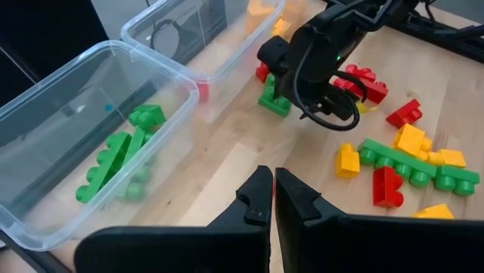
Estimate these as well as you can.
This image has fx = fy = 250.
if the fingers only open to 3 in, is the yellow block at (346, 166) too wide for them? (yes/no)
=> no
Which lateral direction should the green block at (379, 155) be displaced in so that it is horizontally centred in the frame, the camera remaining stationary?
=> left
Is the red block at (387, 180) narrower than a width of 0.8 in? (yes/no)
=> no
